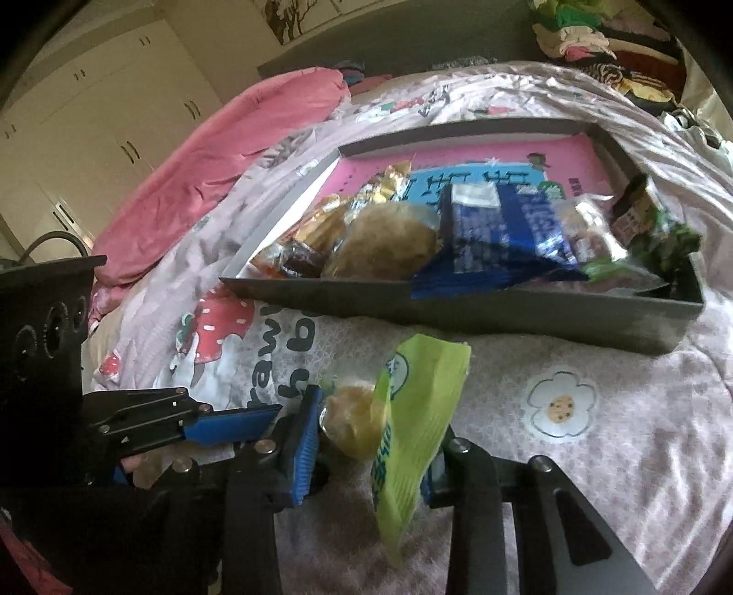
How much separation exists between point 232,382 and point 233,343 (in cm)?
3.2

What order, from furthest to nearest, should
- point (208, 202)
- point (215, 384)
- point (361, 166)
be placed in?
1. point (208, 202)
2. point (361, 166)
3. point (215, 384)

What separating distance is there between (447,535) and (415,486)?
0.04m

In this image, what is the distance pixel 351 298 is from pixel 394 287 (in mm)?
30

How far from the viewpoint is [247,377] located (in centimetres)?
16.7

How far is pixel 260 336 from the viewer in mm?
178

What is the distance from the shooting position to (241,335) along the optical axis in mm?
189

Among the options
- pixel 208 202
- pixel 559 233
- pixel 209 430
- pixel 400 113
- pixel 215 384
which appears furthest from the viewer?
pixel 208 202

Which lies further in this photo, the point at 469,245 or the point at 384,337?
the point at 384,337

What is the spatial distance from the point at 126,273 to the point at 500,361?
2.683ft

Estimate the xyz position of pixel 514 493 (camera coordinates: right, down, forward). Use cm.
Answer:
(4.6, 5.2, 6.4)

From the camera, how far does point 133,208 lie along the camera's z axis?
0.56 metres

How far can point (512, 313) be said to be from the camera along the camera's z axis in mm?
105

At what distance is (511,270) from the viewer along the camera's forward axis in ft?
0.30

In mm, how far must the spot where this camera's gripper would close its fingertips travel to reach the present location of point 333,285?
57

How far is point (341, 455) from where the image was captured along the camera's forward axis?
118 millimetres

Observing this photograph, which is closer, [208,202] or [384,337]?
[384,337]

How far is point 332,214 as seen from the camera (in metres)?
0.20

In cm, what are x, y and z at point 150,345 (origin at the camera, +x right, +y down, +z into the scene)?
(-24.4, 2.9, 25.5)

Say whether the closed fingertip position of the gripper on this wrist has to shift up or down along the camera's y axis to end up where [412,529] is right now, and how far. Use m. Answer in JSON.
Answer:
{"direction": "down", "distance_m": 0.046}

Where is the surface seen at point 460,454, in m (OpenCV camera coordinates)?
(0.029, 0.040, 0.073)

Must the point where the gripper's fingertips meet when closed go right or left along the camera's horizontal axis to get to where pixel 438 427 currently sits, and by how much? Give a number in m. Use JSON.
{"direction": "right", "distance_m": 0.020}

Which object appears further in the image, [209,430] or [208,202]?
[208,202]

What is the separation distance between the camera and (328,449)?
0.399 ft

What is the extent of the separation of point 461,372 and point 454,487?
1.40 inches

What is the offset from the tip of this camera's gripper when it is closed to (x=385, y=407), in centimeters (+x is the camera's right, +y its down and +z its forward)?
(0.6, -0.8, -4.1)

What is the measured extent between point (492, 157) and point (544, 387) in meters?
0.21
